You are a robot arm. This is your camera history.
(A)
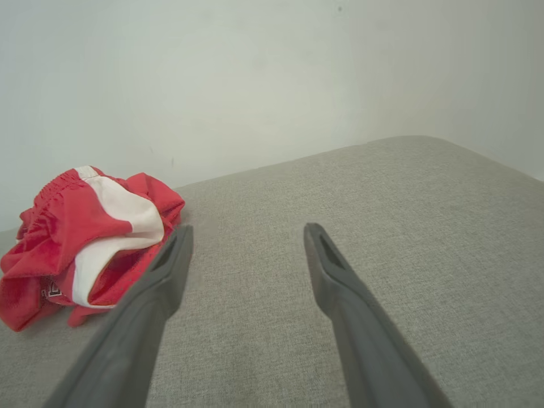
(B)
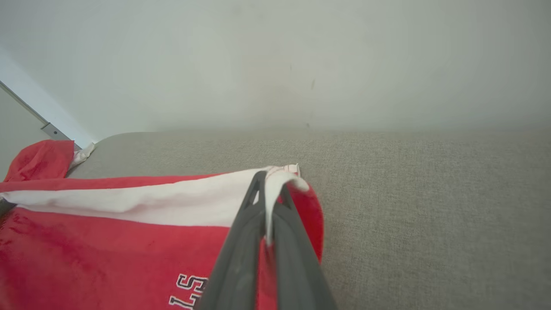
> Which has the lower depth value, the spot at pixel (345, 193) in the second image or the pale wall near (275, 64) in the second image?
The spot at pixel (345, 193) in the second image.
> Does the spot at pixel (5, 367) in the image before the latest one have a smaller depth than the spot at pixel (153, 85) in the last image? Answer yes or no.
Yes.
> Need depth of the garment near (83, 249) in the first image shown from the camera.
About 19 cm.
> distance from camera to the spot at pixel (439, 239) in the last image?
About 15 cm.
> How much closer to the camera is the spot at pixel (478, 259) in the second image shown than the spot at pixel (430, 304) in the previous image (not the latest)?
6 cm.
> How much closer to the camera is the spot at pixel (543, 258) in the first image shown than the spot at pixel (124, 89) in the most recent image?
41 cm.
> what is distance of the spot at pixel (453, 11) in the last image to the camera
About 25 cm.
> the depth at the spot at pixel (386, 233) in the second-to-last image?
About 26 cm.
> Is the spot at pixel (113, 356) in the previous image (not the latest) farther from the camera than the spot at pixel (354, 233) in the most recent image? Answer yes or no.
No.
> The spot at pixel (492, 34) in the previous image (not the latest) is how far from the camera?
About 59 cm.
